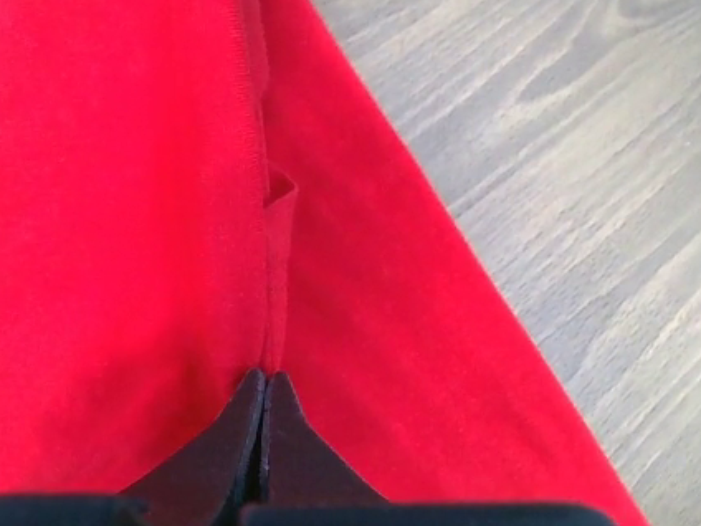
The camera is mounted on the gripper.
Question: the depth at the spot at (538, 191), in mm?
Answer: Roughly 226 mm.

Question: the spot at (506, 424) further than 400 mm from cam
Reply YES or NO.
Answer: NO.

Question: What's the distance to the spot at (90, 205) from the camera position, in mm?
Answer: Roughly 163 mm.

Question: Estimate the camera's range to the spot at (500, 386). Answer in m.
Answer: Roughly 0.202 m.

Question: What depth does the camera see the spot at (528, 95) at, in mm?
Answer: Roughly 230 mm.

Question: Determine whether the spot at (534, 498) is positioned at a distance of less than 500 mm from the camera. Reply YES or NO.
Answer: YES.

